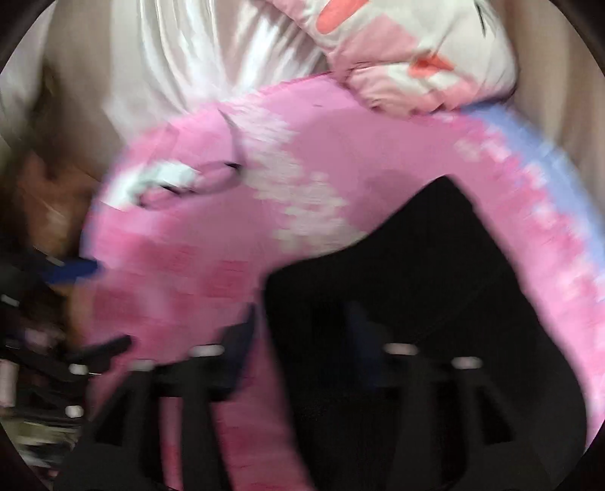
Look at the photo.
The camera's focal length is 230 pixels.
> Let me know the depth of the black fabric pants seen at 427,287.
101 mm
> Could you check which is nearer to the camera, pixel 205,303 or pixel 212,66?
pixel 205,303
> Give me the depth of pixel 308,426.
75 mm
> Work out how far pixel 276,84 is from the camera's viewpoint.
238 mm
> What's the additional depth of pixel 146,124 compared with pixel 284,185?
90 mm
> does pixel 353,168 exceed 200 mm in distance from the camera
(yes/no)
no
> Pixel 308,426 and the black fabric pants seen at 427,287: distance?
84 mm
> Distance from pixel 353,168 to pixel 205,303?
120 mm
